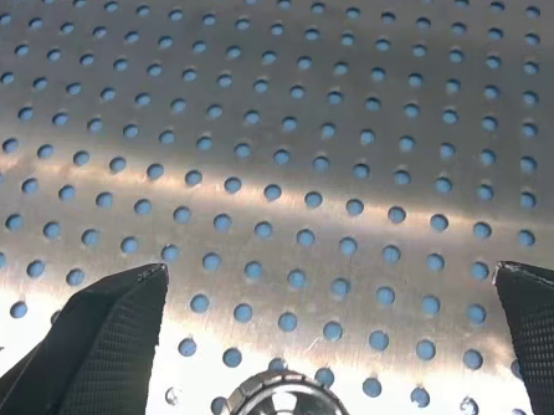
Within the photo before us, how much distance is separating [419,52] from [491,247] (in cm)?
9.5

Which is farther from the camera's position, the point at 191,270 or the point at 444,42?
the point at 444,42

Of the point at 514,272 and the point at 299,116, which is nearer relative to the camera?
the point at 514,272

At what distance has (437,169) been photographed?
0.651 feet

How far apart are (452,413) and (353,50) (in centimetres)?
15.3

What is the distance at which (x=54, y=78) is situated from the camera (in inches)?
8.60

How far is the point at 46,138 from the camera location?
206 mm

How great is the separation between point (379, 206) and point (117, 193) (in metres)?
0.103

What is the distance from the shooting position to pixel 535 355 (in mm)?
88

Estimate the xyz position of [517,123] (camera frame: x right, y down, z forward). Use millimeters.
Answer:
(100, -35, 207)

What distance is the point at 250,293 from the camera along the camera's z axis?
0.587ft

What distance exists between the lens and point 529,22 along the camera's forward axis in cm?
22.9

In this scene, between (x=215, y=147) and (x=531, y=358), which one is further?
(x=215, y=147)

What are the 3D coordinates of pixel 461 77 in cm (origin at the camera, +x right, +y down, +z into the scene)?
(8.0, -5.6, 21.6)

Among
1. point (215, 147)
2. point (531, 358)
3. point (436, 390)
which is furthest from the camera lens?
point (215, 147)

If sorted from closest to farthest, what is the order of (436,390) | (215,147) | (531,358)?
1. (531,358)
2. (436,390)
3. (215,147)

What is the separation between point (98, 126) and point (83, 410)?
0.547 feet

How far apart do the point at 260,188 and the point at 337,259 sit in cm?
4.1

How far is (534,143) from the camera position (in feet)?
0.667

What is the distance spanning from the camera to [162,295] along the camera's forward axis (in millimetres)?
102

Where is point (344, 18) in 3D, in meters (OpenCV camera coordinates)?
(0.031, -0.087, 0.230)

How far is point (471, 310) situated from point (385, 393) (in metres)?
0.044

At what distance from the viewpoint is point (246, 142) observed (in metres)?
0.204
